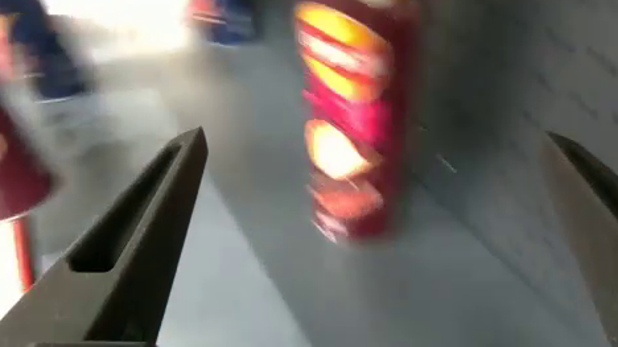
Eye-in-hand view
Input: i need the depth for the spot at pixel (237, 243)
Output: 13.5in.
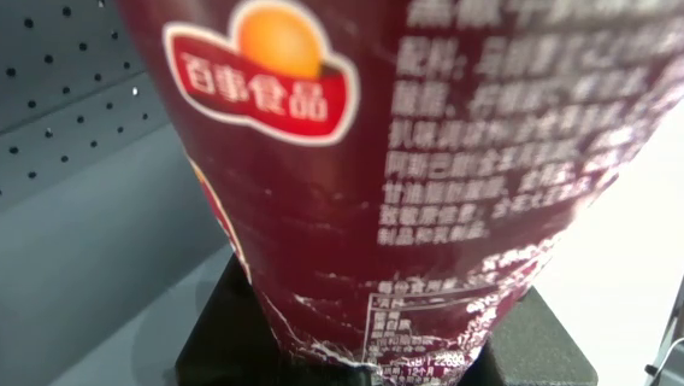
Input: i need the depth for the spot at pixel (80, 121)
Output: 12.0in.
